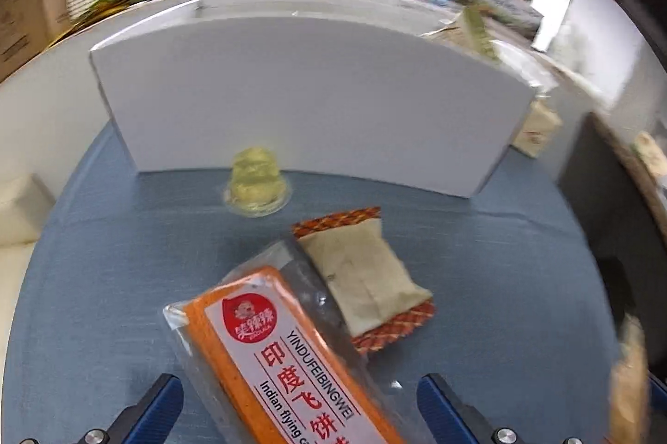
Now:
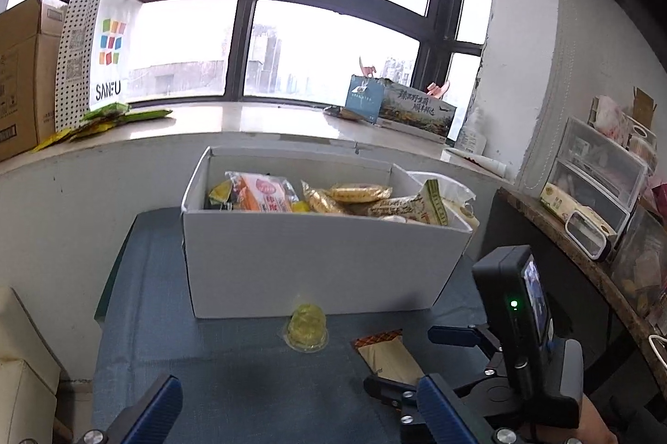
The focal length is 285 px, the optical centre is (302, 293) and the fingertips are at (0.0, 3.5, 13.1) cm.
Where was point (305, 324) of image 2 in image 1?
[249, 179]
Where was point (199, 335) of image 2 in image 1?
[132, 191]
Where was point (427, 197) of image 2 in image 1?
[468, 30]
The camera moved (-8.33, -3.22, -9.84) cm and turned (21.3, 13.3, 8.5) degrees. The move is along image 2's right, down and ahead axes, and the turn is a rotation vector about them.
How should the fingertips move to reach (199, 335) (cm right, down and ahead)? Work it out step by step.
Match in image 1: (132, 191)
Lens distortion: too large to triangulate
Depth ≈ 26.1 cm
Right of the camera ≈ -9.9 cm
Down from the camera ≈ 4.1 cm
Offset = (right, down, depth) - fingertips = (-9.9, 4.1, 26.1) - (0.0, 3.5, 13.1) = (-9.9, 0.6, 13.0) cm
If I closed now, would that point be between the fingertips? no
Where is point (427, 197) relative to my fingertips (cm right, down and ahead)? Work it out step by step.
Match in image 1: (468, 30)
Lens distortion: too large to triangulate
Depth ≈ 28.2 cm
Right of the camera ≈ 14.0 cm
Down from the camera ≈ -10.7 cm
Offset = (right, down, depth) - fingertips = (14.0, -10.7, 28.2) - (0.0, 3.5, 13.1) = (14.0, -14.2, 15.1) cm
If I closed now, would that point be between the fingertips? no
